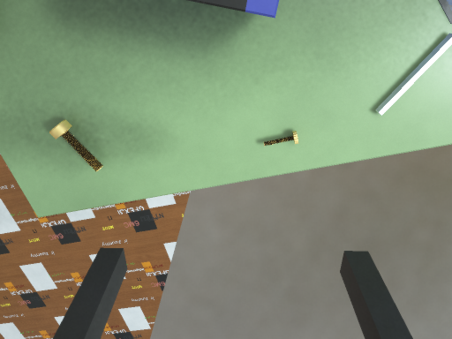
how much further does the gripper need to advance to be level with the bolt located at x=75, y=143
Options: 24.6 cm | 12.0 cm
12.0 cm
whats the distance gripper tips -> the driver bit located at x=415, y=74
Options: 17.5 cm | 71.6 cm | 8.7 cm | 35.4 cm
17.5 cm
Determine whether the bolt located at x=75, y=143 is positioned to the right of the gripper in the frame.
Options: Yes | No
No
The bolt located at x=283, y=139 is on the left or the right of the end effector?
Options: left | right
right
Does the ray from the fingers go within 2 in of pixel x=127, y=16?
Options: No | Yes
No
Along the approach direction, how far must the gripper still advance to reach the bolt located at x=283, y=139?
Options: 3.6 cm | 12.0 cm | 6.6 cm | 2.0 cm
12.0 cm
